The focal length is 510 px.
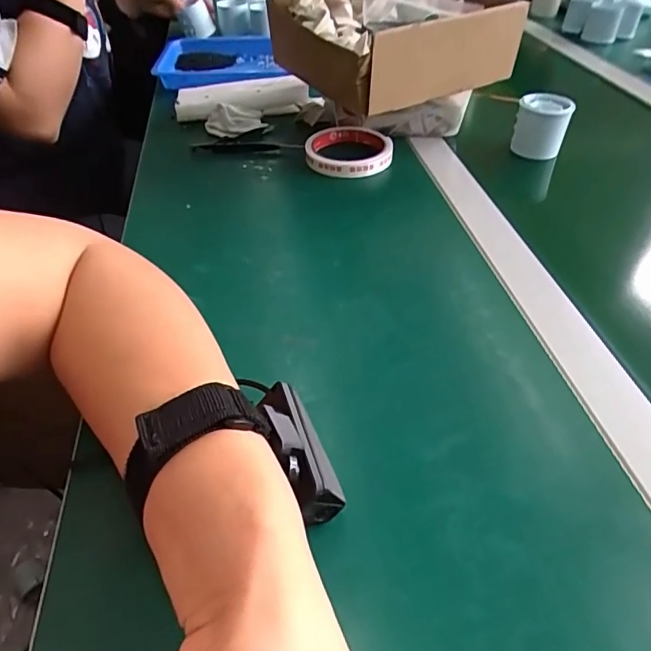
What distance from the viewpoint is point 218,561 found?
184 millimetres

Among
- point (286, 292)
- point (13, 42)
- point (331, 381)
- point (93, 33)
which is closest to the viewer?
point (331, 381)

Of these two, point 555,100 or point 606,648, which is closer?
point 606,648

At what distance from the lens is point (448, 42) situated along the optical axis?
1.520 feet

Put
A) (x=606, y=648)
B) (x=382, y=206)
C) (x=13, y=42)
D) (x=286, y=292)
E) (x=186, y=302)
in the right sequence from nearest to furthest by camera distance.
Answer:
(x=606, y=648) → (x=186, y=302) → (x=286, y=292) → (x=382, y=206) → (x=13, y=42)

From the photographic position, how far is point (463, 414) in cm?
30.9

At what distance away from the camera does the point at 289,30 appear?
56.3cm

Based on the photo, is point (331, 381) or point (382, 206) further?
point (382, 206)

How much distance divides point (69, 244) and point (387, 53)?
307 millimetres

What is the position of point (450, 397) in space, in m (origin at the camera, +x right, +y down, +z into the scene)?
(0.078, 0.045, 0.321)

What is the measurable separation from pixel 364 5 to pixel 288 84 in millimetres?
170

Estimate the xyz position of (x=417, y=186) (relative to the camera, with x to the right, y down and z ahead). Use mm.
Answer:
(90, -136, 502)

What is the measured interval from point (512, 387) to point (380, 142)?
344 millimetres

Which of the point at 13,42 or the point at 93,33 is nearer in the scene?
the point at 13,42

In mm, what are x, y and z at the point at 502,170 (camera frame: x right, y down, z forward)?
(206, -180, 598)

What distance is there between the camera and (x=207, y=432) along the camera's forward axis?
0.705 feet

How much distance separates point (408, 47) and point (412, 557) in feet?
1.33

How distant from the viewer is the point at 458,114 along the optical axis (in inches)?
22.48

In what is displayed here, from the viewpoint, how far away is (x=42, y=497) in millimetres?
1024

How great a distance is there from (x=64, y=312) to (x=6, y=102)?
44.3cm

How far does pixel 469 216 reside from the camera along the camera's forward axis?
0.54 m

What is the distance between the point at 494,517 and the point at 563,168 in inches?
82.52

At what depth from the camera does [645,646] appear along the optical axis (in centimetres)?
21.9
